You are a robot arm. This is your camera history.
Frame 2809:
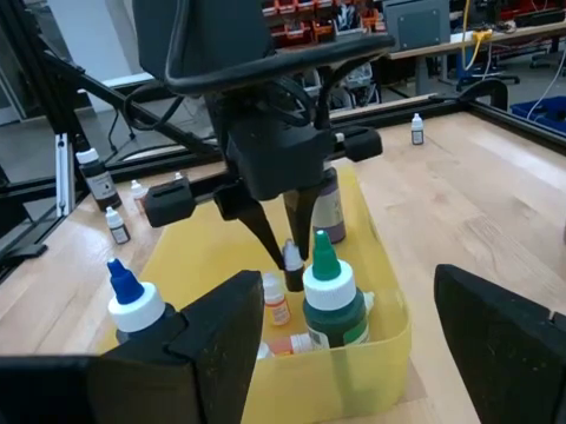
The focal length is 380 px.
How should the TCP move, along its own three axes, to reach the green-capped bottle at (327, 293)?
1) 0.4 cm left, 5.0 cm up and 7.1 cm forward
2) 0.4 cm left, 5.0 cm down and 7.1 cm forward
2
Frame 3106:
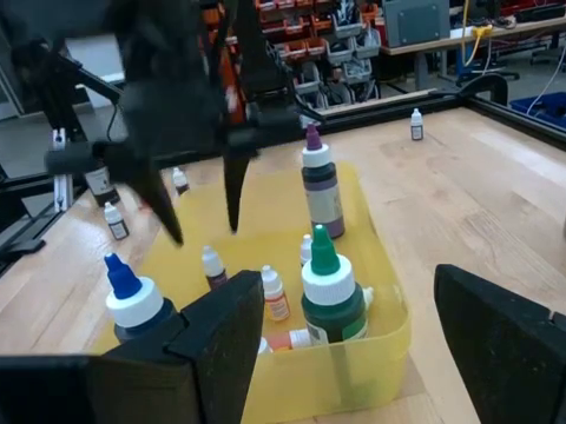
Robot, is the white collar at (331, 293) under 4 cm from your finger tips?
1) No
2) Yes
1
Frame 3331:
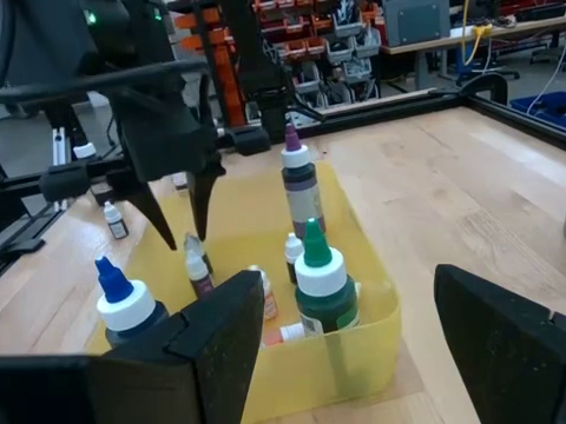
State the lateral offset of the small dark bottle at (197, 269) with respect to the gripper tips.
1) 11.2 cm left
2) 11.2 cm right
1
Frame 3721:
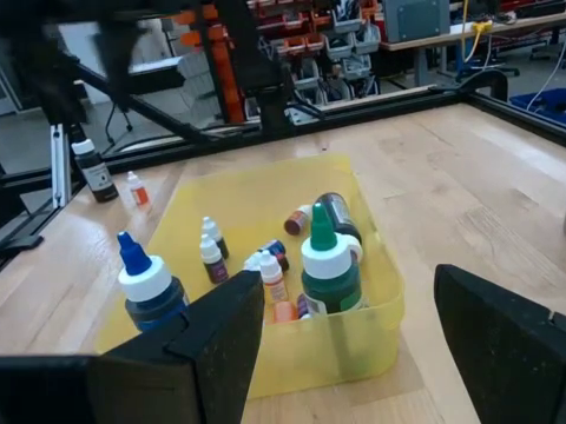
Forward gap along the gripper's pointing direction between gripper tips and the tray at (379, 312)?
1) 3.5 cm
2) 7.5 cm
2
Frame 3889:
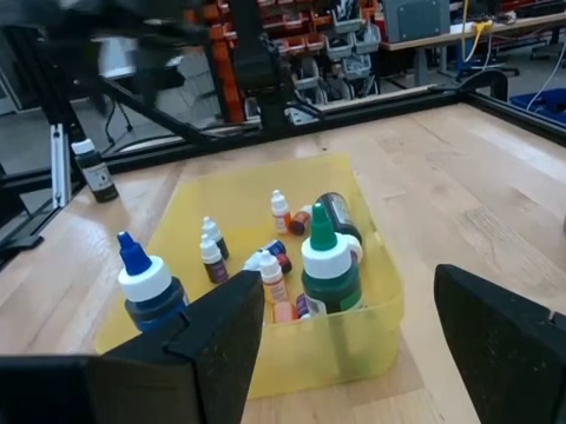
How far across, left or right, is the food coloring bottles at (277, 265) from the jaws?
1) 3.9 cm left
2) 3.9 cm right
1
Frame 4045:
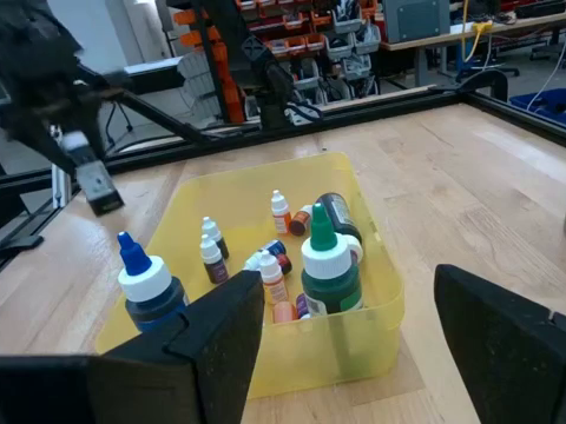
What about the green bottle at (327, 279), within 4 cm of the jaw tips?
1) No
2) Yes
1
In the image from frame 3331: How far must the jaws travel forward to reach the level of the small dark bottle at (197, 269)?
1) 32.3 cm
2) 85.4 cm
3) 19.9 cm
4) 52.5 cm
3
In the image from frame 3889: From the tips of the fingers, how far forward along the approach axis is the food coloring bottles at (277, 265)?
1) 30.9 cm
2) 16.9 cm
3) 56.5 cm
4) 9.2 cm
2
